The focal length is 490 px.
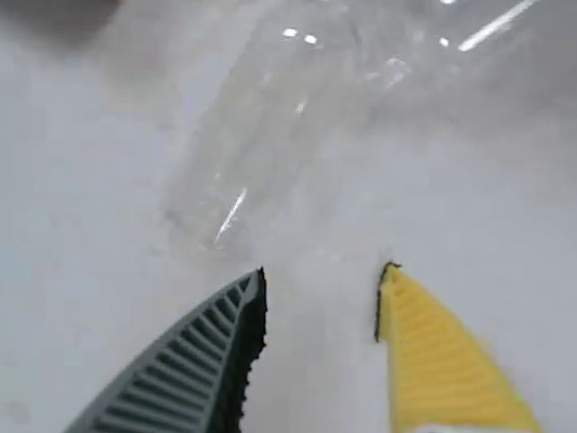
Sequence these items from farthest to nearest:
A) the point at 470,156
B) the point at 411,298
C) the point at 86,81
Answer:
the point at 86,81
the point at 470,156
the point at 411,298

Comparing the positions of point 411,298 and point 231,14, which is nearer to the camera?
point 411,298

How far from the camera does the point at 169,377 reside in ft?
0.307

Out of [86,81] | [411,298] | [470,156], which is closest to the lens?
[411,298]

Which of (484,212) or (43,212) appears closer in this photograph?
(484,212)

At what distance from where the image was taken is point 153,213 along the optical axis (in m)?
0.247

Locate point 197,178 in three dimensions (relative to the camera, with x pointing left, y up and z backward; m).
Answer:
(0.043, 0.018, -0.235)

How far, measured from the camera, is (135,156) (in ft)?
0.803

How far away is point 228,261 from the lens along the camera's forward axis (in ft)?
0.774

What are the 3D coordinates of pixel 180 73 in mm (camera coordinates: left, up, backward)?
(50, 67, -229)

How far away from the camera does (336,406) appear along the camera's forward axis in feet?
0.748

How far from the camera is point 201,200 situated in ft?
0.774

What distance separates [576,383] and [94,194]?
236 mm

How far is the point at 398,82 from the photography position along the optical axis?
19.5 cm

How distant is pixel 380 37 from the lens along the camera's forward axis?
7.70 inches

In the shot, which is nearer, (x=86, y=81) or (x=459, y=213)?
(x=459, y=213)

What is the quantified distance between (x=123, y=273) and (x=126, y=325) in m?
0.029

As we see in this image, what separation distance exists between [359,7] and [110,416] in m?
0.173

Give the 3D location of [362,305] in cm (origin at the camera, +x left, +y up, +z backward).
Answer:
(-3.3, -3.9, -21.5)

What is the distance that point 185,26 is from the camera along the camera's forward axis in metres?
0.225

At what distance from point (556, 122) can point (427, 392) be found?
13.2 centimetres

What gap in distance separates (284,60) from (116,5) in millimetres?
90

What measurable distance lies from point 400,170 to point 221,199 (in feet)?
0.278
